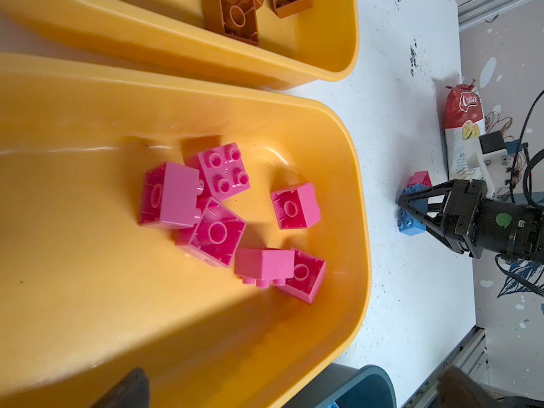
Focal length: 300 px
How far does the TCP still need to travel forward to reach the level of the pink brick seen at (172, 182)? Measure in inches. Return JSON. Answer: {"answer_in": 3.4}
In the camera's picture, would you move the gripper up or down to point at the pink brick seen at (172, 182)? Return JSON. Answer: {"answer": "up"}
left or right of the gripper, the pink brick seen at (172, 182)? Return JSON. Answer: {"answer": "left"}
